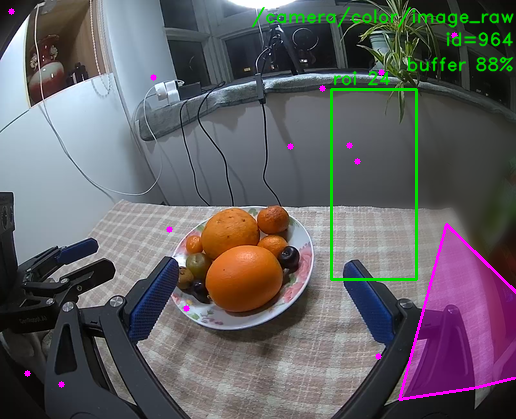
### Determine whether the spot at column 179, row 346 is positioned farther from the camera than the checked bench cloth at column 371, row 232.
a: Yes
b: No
b

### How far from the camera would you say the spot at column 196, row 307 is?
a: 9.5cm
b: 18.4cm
b

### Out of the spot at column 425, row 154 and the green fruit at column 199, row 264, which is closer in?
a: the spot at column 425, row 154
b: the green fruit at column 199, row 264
b

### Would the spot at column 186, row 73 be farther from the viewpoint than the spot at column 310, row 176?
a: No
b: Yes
b

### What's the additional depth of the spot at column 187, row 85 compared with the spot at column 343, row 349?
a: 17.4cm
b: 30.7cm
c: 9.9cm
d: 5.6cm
b

